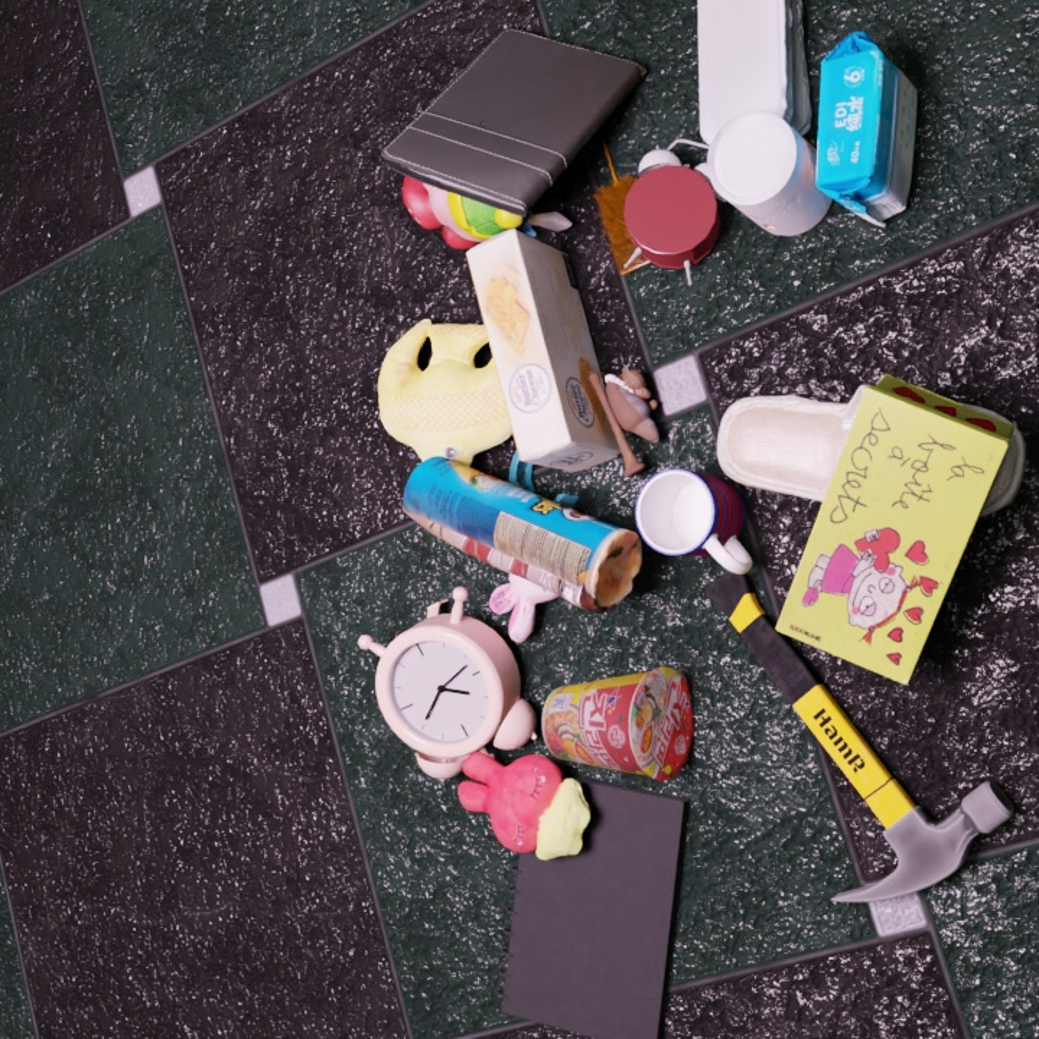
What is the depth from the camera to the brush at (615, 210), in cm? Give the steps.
Edge pixels: (607, 144), (628, 273)
Actual size across the view ≈ 12.2 cm
Size in pixels = √((628 − 607)² + (273 − 144)²) = 131 px
Focal length ≈ 1320 px
Depth = focal length × actual size ÷ size in pixels = 1320 × 12.2 ÷ 131 = 122.9 cm
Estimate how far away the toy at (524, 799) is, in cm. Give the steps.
Edge pixels: (461, 805), (589, 805)
Actual size across the view ≈ 11.8 cm
Size in pixels = 589 − 461 = 128 px
Depth = focal length × actual size ÷ size in pixels = 1320 × 11.8 ÷ 128 = 121.7 cm
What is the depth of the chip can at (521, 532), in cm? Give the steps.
Edge pixels: (403, 489), (632, 579)
Actual size across the view ≈ 22.2 cm
Size in pixels = √((632 − 403)² + (579 − 489)²) = 246 px
Depth = focal length × actual size ÷ size in pixels = 1320 × 22.2 ÷ 246 = 119.1 cm
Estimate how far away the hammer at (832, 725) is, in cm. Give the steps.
Edge pixels: (708, 585), (999, 827)
Actual size across the view ≈ 32.8 cm
Size in pixels = √((999 − 708)² + (827 − 585)²) = 378 px
Depth = focal length × actual size ÷ size in pixels = 1320 × 32.8 ÷ 378 = 114.5 cm
